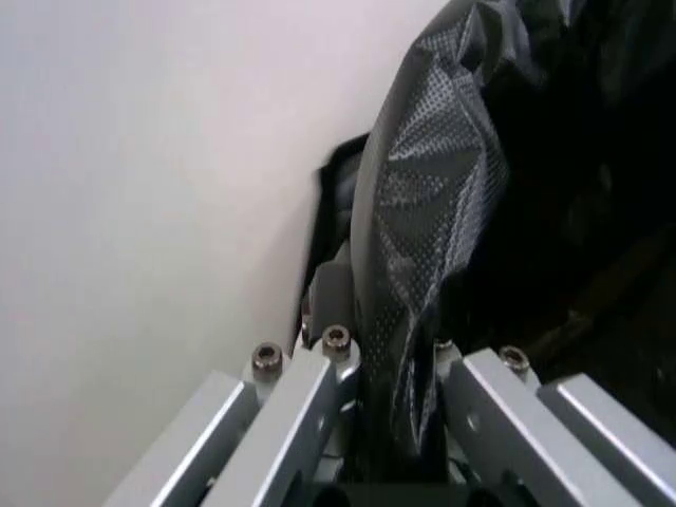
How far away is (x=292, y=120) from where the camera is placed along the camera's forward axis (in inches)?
12.87

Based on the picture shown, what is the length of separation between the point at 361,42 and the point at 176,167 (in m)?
0.194

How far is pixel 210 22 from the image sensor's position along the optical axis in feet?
0.920

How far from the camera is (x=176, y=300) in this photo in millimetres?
327

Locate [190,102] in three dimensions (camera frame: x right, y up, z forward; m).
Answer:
(-0.121, 0.095, 0.289)

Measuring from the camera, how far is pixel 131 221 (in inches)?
11.59

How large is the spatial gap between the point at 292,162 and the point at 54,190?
0.633 ft

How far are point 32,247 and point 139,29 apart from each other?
0.155 meters

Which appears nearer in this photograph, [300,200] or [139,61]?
[139,61]

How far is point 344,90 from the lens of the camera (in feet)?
1.114

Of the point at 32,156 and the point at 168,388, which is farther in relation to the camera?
the point at 168,388

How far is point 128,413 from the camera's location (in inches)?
13.27

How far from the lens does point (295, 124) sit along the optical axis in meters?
0.329

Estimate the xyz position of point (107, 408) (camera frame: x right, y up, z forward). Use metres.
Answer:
(-0.218, -0.112, 0.328)

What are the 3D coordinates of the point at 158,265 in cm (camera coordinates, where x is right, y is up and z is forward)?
(-16.0, -0.9, 31.2)

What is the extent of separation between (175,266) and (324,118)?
17.7cm

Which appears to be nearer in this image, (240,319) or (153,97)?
(153,97)

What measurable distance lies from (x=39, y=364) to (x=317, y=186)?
0.900ft

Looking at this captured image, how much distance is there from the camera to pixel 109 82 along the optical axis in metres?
0.264

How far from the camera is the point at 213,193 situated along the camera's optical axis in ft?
1.034

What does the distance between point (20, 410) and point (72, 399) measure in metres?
0.036
